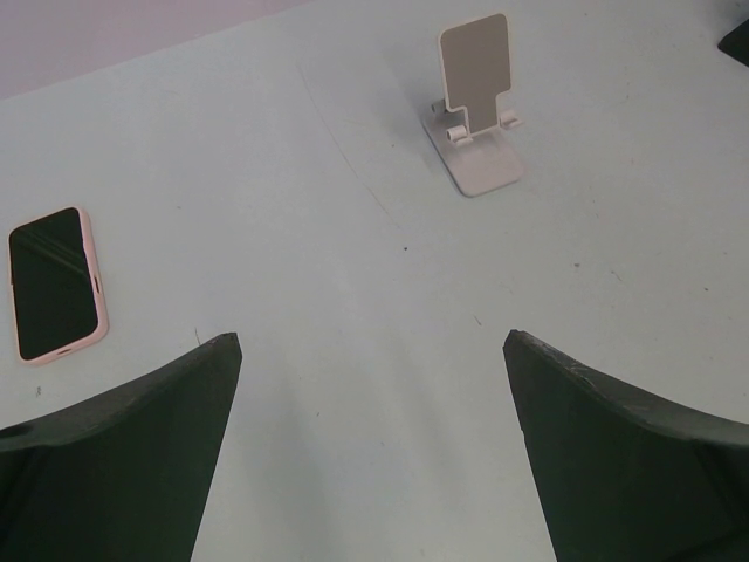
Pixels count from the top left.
To drag the pink-cased phone away from the centre of the photo, which way should it be pulled, left or right? -> left
Starting from the centre of the picture, which direction leads away from the pink-cased phone, left or right? -> right
